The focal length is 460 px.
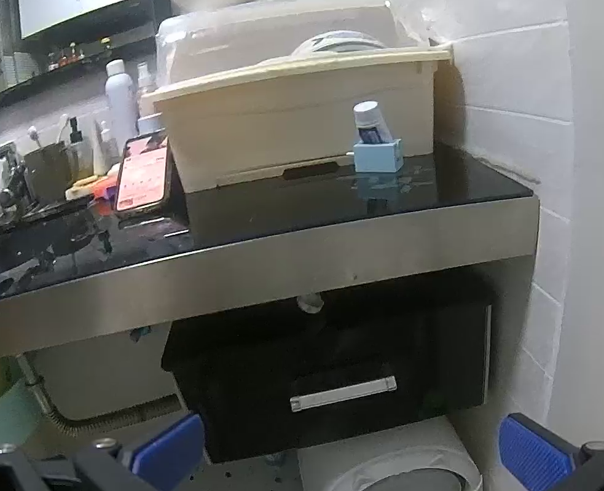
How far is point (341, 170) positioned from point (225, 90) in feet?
0.64

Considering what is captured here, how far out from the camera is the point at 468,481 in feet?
2.18

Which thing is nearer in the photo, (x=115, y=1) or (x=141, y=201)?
(x=141, y=201)

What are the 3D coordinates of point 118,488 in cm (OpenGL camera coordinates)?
(-3.5, -4.2, -6.9)

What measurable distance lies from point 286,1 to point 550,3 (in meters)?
0.41

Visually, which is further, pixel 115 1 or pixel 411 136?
pixel 115 1

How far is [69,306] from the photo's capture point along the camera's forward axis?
1.468ft

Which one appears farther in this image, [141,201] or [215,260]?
[141,201]

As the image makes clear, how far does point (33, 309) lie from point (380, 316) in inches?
17.01

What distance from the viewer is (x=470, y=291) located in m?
0.61

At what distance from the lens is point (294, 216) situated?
483 millimetres

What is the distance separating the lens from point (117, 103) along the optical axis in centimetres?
81.3

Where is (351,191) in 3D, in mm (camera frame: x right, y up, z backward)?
(57, 64, -534)

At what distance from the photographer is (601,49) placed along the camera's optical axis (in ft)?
0.97

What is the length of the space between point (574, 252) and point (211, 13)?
1.910ft

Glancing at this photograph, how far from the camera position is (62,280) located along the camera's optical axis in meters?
0.44

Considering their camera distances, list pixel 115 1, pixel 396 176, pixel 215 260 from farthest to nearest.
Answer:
pixel 115 1 > pixel 396 176 > pixel 215 260

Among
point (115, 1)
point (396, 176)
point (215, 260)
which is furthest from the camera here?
point (115, 1)

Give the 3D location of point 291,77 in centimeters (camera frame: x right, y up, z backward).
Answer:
(-1.8, 22.4, -58.0)

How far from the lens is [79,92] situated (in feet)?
2.77

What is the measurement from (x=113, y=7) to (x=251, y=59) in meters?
0.40

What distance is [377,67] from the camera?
585mm

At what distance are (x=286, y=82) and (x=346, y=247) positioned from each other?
0.26m
